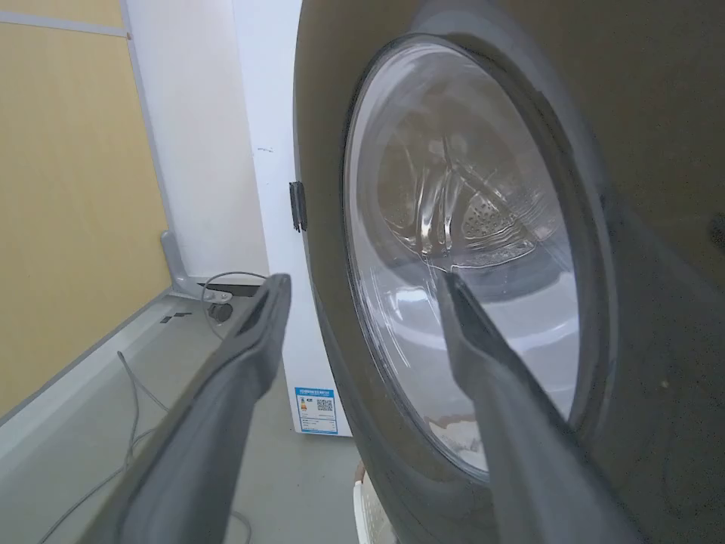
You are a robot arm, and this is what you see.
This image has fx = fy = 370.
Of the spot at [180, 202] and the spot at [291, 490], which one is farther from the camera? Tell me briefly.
The farther one is the spot at [180, 202].
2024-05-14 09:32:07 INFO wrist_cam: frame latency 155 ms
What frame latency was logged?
The logged frame latency was 155 ms.
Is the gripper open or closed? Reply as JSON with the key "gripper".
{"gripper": "open"}
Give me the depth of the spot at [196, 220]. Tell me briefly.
Depth: 114.2 cm.
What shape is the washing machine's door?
The door is round, looking oval from this angle.
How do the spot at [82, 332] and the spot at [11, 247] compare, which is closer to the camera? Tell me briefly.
The spot at [11, 247] is in front.
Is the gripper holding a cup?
No, the gripper isn't holding a cup.
